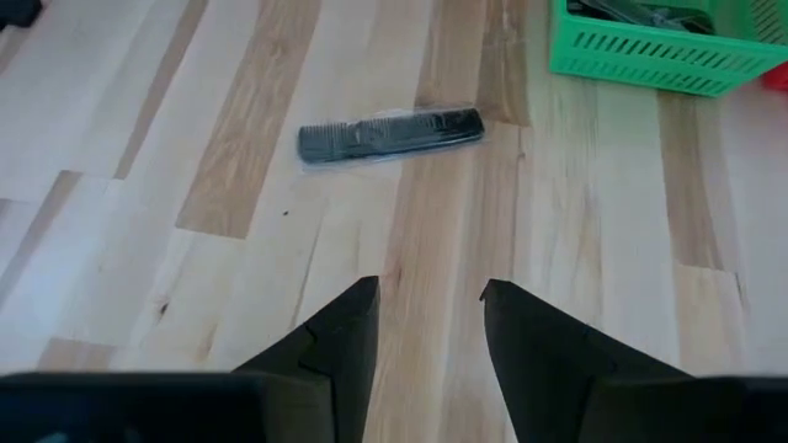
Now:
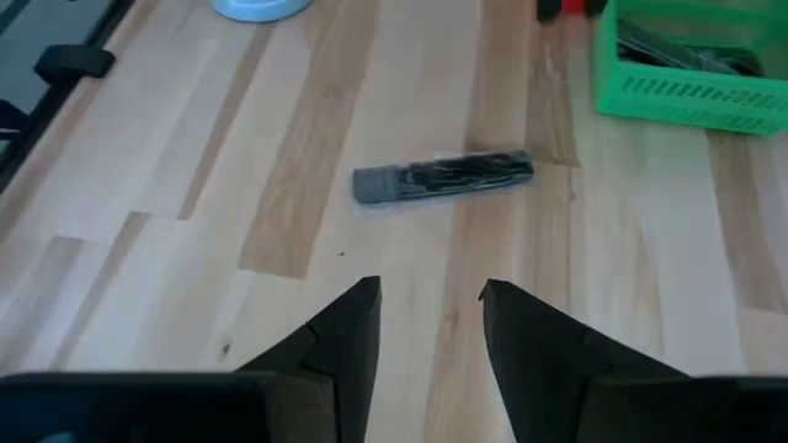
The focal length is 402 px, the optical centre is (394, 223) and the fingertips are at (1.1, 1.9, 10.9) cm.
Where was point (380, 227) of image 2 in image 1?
[326, 186]
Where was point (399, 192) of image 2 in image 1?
[346, 151]
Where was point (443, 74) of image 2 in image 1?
[397, 29]
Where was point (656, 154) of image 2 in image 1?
[607, 114]
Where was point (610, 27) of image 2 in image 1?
out of view
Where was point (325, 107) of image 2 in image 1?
[272, 62]
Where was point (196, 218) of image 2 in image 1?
[133, 177]
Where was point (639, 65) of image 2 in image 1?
[589, 20]
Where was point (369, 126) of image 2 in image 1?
[318, 82]
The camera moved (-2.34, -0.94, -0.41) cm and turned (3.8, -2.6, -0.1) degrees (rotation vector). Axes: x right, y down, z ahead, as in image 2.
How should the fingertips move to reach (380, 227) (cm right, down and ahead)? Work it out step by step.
In image 1: (326, 186)
Lens distortion: small
Without the rotation = (326, 186) rotated by (-3.8, 2.6, 0.1) degrees = (345, 213)
Shift in x = 345 − 380 = -35 px
Pixels from centre = 345 − 394 = -49 px
Depth = (focal length × move right − pixels from centre × move ahead) / shift = (402 × (-2.34) − (-49) × (-0.41)) / (-35) = (-940.68 − 20.09) / (-35) = -960.77 / (-35) = 27.5 cm
Right of the camera = (x − centre x) × depth / focal length = (380 − 394) × 27.5 / 402 = -1.0 cm
Down from the camera = (y − centre y) × depth / focal length = (227 − 223) × 27.5 / 402 = 0.3 cm
From the fingertips = (right, down, depth) − fingertips = (-1.0, 0.3, 27.5) − (1.1, 1.9, 10.9) = (-2.1, -1.6, 16.6) cm
Between the fingers? no
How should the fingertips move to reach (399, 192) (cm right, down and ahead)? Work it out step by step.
In image 1: (346, 151)
Lens distortion: small
Without the rotation = (346, 151) rotated by (-3.8, 2.6, 0.1) degrees = (365, 178)
Shift in x = 365 − 399 = -34 px
Pixels from centre = 365 − 394 = -29 px
Depth = (focal length × move right − pixels from centre × move ahead) / shift = (402 × (-2.34) − (-29) × (-0.41)) / (-34) = (-940.68 − 11.89) / (-34) = -952.57 / (-34) = 28.0 cm
Right of the camera = (x − centre x) × depth / focal length = (399 − 394) × 28.0 / 402 = 0.3 cm
Down from the camera = (y − centre y) × depth / focal length = (192 − 223) × 28.0 / 402 = -2.2 cm
From the fingertips = (right, down, depth) − fingertips = (0.3, -2.2, 28.0) − (1.1, 1.9, 10.9) = (-0.8, -4.1, 17.1) cm
Between the fingers? no
